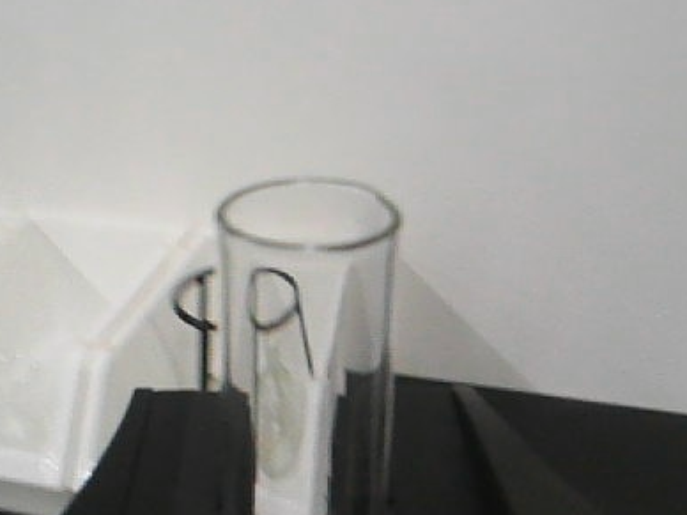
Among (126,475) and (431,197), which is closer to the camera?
(126,475)

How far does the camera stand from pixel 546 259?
648 millimetres

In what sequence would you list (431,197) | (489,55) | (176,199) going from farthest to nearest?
(176,199) > (431,197) > (489,55)

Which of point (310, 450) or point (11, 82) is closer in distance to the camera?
point (310, 450)

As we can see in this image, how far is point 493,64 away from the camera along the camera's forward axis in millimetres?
592

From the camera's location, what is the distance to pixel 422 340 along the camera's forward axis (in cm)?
70.4

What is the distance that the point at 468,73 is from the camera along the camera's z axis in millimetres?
599

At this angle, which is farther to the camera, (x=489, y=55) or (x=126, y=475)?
(x=489, y=55)

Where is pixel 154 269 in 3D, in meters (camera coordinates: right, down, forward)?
(-0.140, 0.010, 0.650)

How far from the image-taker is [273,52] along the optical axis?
24.52 inches

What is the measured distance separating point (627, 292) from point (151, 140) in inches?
14.69

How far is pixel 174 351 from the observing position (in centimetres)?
63.9

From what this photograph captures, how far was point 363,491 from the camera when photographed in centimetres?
9.6

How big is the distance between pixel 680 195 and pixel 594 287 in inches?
3.53

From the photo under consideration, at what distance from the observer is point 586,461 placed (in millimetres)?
628

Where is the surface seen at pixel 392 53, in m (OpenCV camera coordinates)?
(0.034, -0.141, 0.604)

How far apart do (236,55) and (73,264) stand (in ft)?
0.789

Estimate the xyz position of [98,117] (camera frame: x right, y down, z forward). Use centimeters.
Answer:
(-19.3, -11.0, 68.0)

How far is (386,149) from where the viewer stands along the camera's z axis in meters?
0.637

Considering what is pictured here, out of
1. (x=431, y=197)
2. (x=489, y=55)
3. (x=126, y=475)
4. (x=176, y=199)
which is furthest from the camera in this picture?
(x=176, y=199)

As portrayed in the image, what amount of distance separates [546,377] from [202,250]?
28.2cm

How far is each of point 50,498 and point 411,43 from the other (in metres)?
0.381

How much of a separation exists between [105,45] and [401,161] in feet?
0.786
